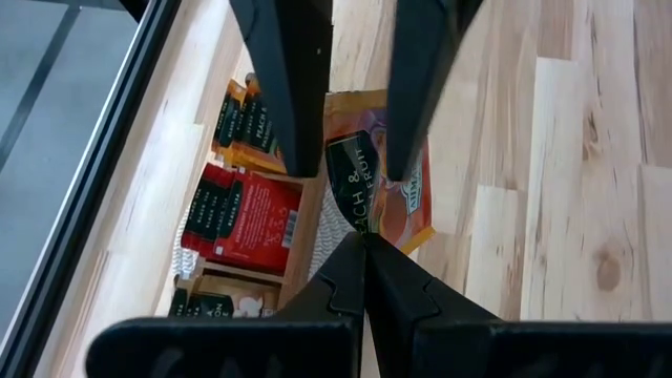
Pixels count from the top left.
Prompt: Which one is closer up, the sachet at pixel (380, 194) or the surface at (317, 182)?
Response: The sachet at pixel (380, 194)

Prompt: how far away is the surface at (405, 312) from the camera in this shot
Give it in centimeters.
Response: Roughly 6.4 cm

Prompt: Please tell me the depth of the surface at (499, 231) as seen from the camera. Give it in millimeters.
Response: Roughly 295 mm

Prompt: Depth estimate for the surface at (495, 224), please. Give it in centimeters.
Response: Roughly 29.7 cm

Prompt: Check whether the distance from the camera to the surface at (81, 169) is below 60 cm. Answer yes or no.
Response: Yes

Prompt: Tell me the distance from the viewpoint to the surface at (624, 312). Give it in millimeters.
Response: Roughly 267 mm

